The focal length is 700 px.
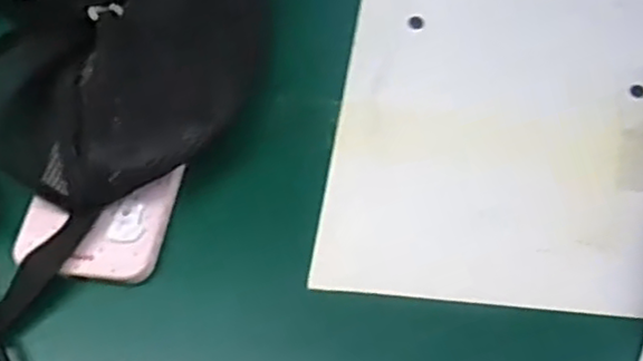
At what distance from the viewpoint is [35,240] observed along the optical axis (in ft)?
1.425

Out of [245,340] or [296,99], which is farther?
[296,99]

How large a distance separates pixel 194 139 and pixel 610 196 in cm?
25.0

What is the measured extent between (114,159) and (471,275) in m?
0.211

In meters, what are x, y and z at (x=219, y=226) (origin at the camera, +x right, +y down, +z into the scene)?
(-0.060, 0.029, 0.439)

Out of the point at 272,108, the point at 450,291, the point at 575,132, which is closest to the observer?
the point at 450,291

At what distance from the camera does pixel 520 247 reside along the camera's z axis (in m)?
0.402

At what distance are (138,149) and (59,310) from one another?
102mm

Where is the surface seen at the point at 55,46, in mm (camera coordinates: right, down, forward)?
(-169, -84, 506)

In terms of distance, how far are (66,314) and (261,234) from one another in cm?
11.7

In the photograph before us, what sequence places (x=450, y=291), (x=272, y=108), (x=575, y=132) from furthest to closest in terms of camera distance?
(x=272, y=108), (x=575, y=132), (x=450, y=291)

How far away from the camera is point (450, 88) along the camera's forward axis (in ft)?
1.551

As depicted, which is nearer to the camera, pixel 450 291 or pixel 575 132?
pixel 450 291

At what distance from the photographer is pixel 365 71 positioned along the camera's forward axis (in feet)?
1.596

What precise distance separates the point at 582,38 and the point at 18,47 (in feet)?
1.237

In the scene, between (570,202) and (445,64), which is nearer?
(570,202)

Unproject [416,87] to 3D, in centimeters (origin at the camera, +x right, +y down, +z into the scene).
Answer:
(6.5, -6.1, 47.4)

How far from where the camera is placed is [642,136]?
42.1 cm

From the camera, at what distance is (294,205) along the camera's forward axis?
17.32 inches

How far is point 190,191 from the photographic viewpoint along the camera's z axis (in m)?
0.453

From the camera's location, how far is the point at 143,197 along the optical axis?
0.440 m

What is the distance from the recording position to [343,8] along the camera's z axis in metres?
0.522

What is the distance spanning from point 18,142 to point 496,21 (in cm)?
32.5
